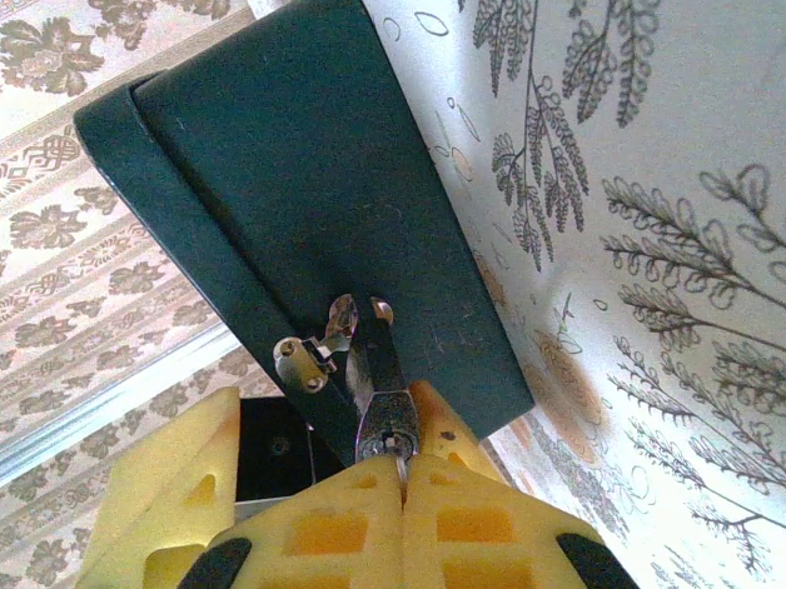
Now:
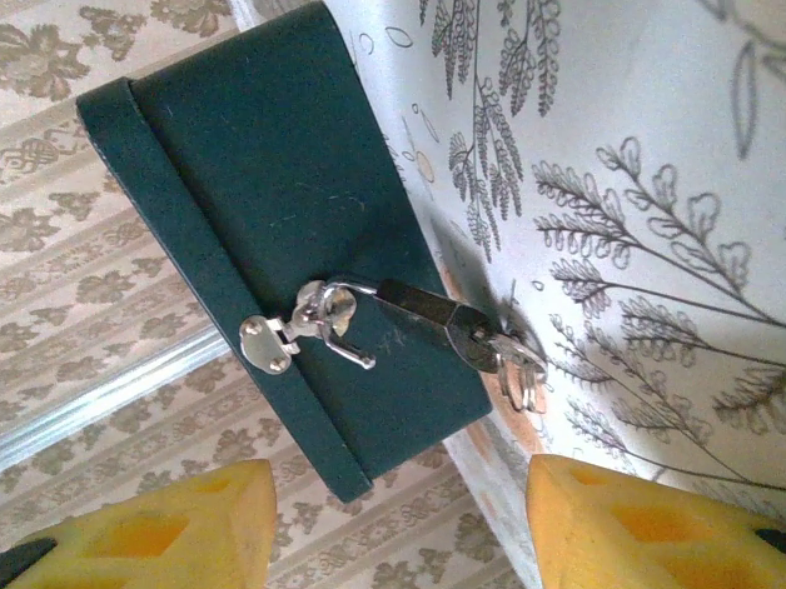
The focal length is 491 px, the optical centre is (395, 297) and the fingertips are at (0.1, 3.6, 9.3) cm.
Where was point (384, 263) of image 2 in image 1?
[421, 269]
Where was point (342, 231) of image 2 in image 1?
[375, 240]
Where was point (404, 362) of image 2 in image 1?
[445, 366]
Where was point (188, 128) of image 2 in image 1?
[200, 140]
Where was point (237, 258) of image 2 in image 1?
[263, 276]
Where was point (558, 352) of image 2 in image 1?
[622, 373]
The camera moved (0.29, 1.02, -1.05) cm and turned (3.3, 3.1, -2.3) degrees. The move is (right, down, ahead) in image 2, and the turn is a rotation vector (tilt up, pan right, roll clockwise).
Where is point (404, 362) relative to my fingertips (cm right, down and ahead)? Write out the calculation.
In image 1: (445, 366)
Lens distortion: small
Corrected for the turn = (445, 366) rotated by (-3.3, -3.1, 2.3) degrees = (415, 396)
Disparity in y = 396 - 362 = 34 px
Pixels from centre = 396 - 297 = 99 px
Depth = (focal length · move down - pixels from centre · move ahead) / disparity = (491 · 1.02 - 99 · (-1.05)) / 34 = (500.82 - (-103.95)) / 34 = 604.77 / 34 = 17.8 cm
Right of the camera = (x - centre x) · depth / focal length = (404 - 395) · 17.8 / 491 = 0.3 cm
Down from the camera = (y - centre y) · depth / focal length = (362 - 297) · 17.8 / 491 = 2.4 cm
Offset = (right, down, depth) - fingertips = (0.3, 2.4, 17.8) - (0.1, 3.6, 9.3) = (0.2, -1.2, 8.5) cm
Between the fingers? no
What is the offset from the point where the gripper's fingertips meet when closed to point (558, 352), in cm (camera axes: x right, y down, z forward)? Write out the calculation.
In image 1: (622, 373)
Lens distortion: small
Corrected for the turn = (622, 373) rotated by (-3.3, -3.1, 2.3) degrees = (589, 409)
Disparity in y = 409 - 352 = 57 px
Pixels from centre = 409 - 297 = 112 px
Depth = (focal length · move down - pixels from centre · move ahead) / disparity = (491 · 1.02 - 112 · (-1.05)) / 57 = (500.82 - (-117.6)) / 57 = 618.42 / 57 = 10.8 cm
Right of the camera = (x - centre x) · depth / focal length = (558 - 395) · 10.8 / 491 = 3.6 cm
Down from the camera = (y - centre y) · depth / focal length = (352 - 297) · 10.8 / 491 = 1.2 cm
Offset = (right, down, depth) - fingertips = (3.6, 1.2, 10.8) - (0.1, 3.6, 9.3) = (3.5, -2.4, 1.5) cm
Between the fingers? no
